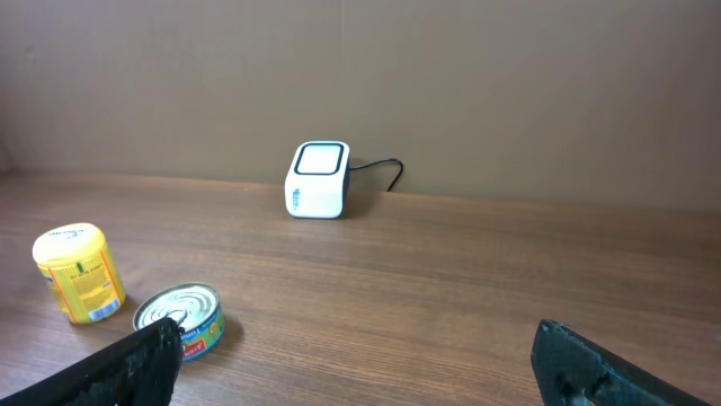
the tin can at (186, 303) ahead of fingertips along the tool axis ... 197mm
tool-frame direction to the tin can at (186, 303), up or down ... down
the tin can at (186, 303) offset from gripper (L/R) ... 161mm left
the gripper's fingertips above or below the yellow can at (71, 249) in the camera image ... below
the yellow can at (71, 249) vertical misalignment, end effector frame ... 109mm down
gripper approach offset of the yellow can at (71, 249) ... 214mm
